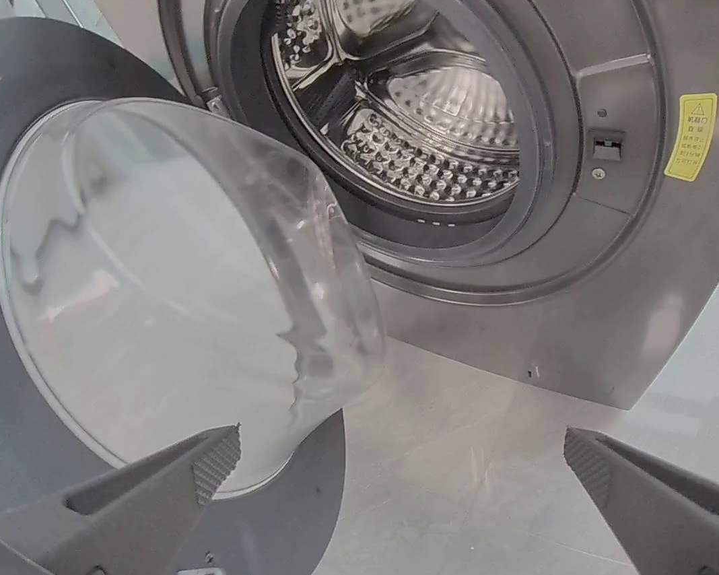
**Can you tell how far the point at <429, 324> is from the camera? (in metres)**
Close to 0.501 m.

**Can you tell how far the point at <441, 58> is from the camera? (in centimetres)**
44.4 cm from the camera.

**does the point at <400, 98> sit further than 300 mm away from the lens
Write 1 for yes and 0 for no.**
1

